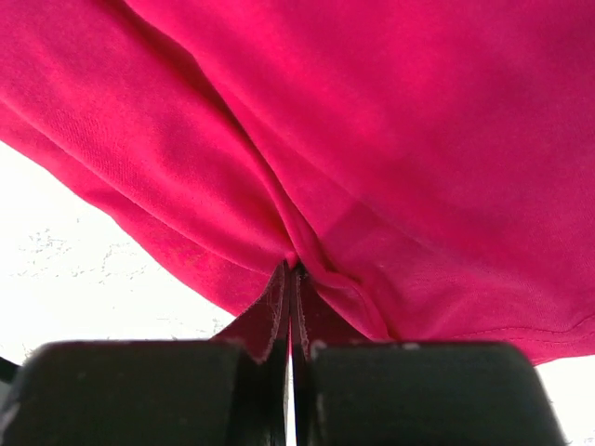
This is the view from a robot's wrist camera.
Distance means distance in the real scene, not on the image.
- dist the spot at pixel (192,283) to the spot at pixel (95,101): 3.1 inches
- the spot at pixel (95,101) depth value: 4.4 inches
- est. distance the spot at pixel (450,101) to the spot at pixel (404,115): 0.5 inches
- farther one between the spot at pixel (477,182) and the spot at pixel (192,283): the spot at pixel (192,283)
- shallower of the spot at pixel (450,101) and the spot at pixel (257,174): the spot at pixel (450,101)
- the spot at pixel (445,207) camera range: 4.7 inches
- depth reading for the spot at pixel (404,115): 4.1 inches
